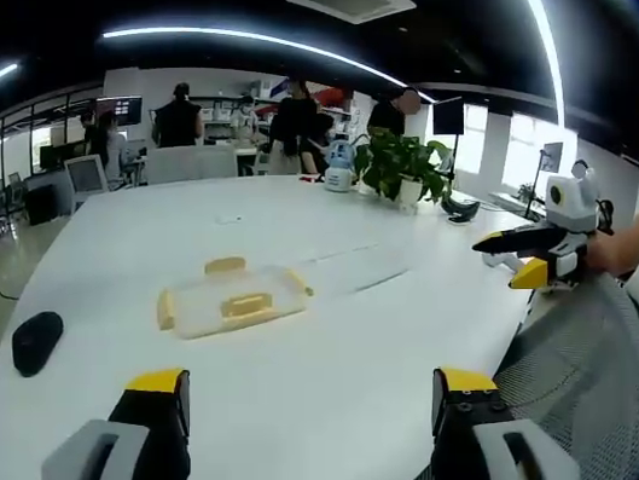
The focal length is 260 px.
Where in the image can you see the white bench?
(338, 323)

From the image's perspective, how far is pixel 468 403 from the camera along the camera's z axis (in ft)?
0.22

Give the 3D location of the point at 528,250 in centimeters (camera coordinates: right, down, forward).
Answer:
(29.3, 1.1, 26.9)

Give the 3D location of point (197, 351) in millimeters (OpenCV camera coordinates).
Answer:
(-127, 113, 225)

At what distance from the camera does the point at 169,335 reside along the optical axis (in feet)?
0.77

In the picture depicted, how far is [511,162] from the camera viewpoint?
4.28m

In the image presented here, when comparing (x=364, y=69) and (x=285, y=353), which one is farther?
(x=364, y=69)

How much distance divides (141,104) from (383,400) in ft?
11.44

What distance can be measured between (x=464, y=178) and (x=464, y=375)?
20.561ft

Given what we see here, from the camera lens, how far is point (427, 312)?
33.4 cm

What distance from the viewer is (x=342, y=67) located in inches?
190.51

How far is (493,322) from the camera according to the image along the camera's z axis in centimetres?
31.4

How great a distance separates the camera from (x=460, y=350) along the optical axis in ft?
0.86

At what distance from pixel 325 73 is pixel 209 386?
20.995 ft

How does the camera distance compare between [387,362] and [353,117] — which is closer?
[387,362]

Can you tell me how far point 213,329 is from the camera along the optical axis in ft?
0.85

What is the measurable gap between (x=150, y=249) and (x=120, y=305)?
6.92 inches

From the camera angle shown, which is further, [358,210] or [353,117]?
[353,117]
